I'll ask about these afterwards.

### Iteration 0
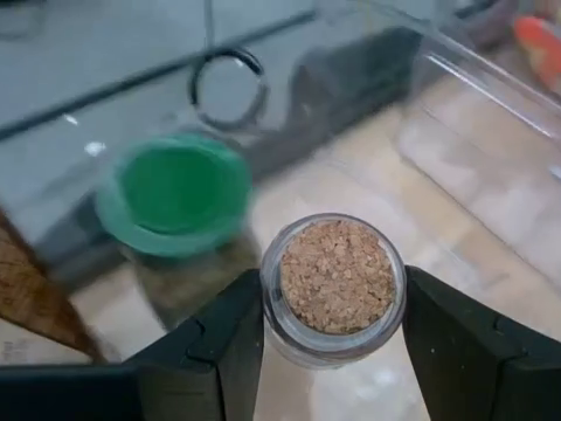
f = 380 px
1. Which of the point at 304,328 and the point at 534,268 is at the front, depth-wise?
The point at 304,328.

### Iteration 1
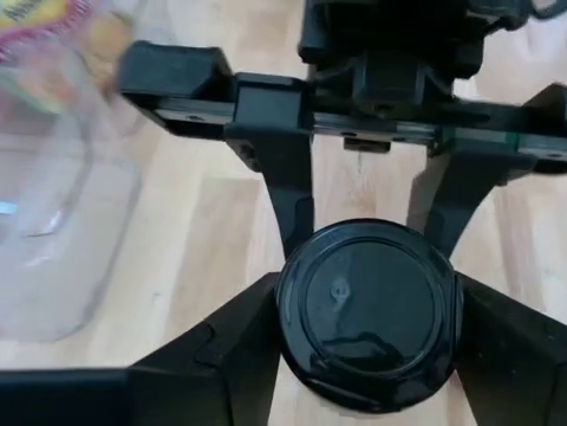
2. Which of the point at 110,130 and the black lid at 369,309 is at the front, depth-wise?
The black lid at 369,309.
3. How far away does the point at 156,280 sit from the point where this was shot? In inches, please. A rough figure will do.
Approximately 11in.
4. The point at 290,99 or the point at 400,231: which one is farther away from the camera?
The point at 290,99.
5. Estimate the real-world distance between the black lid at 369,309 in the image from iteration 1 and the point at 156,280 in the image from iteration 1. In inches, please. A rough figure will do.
Approximately 9in.
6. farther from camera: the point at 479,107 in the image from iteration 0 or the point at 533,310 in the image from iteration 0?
The point at 479,107 in the image from iteration 0.

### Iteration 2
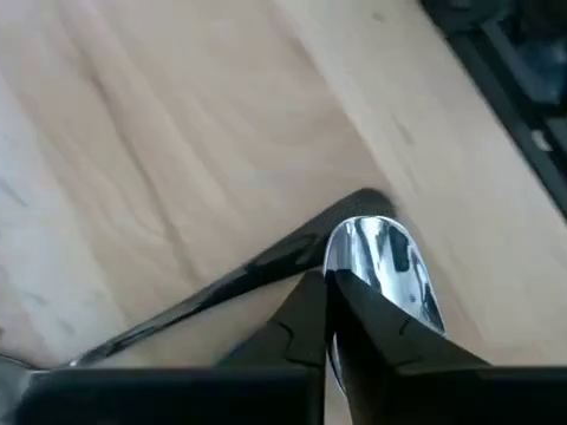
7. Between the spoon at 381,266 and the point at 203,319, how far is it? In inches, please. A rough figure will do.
Approximately 2in.
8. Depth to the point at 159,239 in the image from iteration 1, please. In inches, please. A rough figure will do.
Approximately 12in.
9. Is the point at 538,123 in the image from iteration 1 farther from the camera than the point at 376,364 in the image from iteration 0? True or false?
False.
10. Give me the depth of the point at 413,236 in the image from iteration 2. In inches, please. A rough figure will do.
Approximately 4in.
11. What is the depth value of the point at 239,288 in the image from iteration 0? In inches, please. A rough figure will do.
Approximately 4in.
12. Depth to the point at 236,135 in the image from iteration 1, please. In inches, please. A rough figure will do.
Approximately 6in.
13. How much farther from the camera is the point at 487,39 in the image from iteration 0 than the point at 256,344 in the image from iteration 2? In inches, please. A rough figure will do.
10in.
